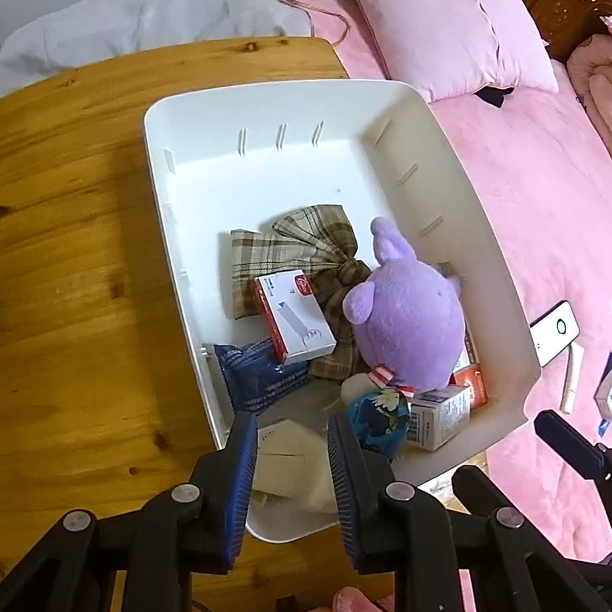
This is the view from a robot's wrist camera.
farther from camera: the pink bed located at (585, 230) or the white bin located at (496, 266)?
Answer:
pink bed
farther from camera: the purple plush located at (407, 319) or the plaid cloth located at (289, 242)?
Answer:
plaid cloth
Find the distance between the round wooden table located at (23, 290) and the camera. [cm] Roughly is fine.
Answer:
26
What's the minimum gripper opening that fits around the red-and-white box located at (295, 313) in cm? Roughly is fine.
Answer:
4
How far away does the red-and-white box located at (295, 313) sit from the point where this was shot in cm? Roughly is fine.
Answer:
25
If I'm looking through this camera, how far away is the blue packet located at (259, 375) in cm? Roughly is fine.
Answer:
25
